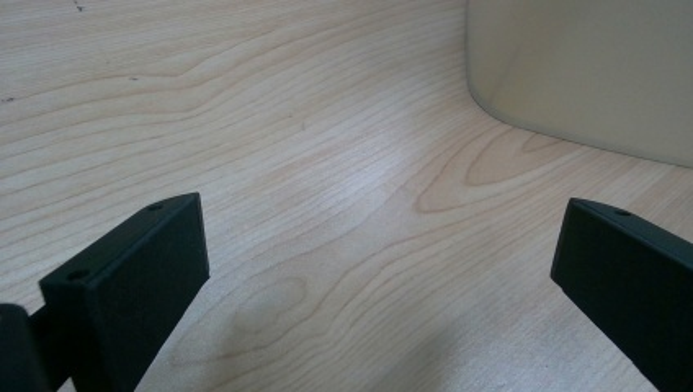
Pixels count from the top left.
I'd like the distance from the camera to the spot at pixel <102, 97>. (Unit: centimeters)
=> 15.6 centimeters
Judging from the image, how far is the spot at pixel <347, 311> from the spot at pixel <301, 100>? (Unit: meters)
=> 0.101 meters
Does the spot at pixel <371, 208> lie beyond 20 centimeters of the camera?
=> nope
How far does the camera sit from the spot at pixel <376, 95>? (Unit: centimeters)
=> 17.8 centimeters
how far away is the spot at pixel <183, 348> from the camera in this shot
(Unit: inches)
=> 4.2 inches
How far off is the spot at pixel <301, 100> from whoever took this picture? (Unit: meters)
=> 0.170 meters
